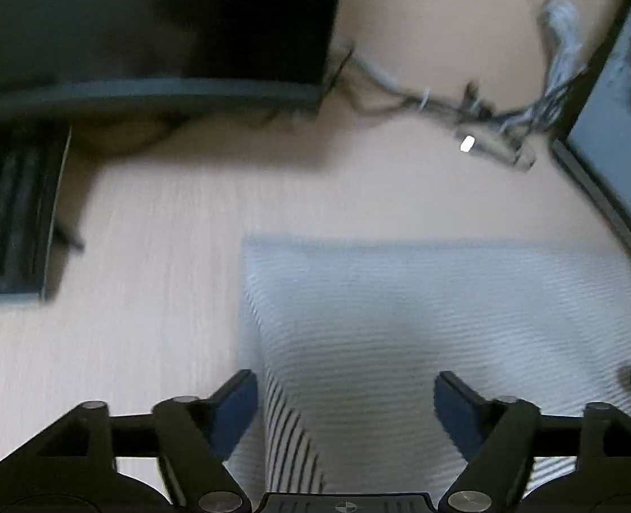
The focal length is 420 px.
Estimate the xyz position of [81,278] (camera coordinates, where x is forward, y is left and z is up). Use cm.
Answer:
(25.1, 15.7, -1.3)

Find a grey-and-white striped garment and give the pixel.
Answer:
(428, 322)

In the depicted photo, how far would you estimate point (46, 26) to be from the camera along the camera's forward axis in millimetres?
187

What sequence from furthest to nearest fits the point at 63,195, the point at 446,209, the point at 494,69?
the point at 494,69 → the point at 446,209 → the point at 63,195

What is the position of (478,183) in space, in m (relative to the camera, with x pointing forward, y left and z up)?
(0.402, -0.163, 0.075)

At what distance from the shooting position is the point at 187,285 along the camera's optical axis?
0.26 m

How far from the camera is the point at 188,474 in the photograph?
0.219 ft

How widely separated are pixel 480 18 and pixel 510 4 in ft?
0.15

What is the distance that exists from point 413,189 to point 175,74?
229 mm

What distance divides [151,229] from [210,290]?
7.1 centimetres

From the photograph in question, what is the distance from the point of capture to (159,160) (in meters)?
0.34

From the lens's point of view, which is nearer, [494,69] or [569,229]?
[569,229]

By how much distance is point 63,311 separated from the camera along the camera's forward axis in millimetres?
233

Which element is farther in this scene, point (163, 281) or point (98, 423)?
point (163, 281)

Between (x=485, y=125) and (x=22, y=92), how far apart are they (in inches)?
19.66

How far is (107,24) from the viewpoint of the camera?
7.83 inches

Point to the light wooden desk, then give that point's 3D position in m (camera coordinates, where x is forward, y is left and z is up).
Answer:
[145,356], at (0.225, 0.098, -0.056)

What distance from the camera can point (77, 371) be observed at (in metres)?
0.21

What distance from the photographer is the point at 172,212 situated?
0.31m
